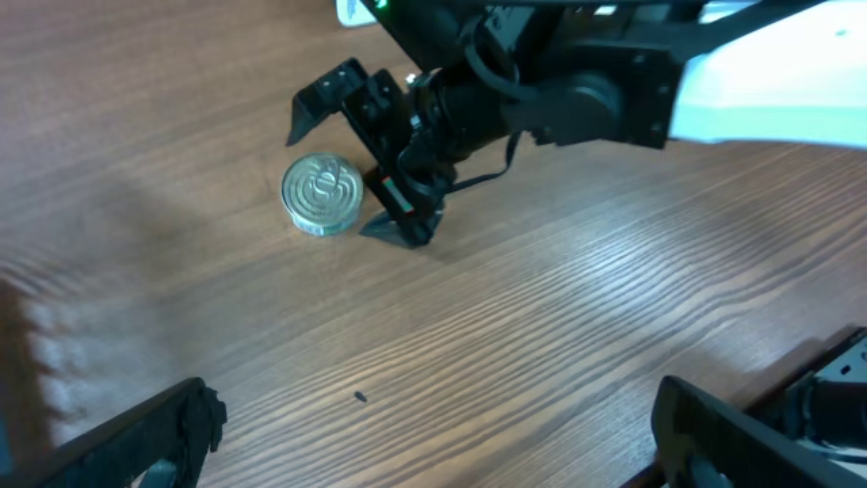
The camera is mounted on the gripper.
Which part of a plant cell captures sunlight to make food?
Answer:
The chloroplast.
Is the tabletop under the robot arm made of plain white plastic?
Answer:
No, it's brown with a wood grain.
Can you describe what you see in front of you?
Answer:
A black robot arm with an open gripper reaches in from the upper right toward a small metal can on a brown wood-grain surface. The dark tips of your own gripper show at the bottom left and right, and a small dark speck lies on the surface between them.
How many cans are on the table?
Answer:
Just one.
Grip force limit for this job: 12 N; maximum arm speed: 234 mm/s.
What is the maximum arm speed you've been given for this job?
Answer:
The maximum arm speed is 234 mm/s.
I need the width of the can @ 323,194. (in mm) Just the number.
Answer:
73
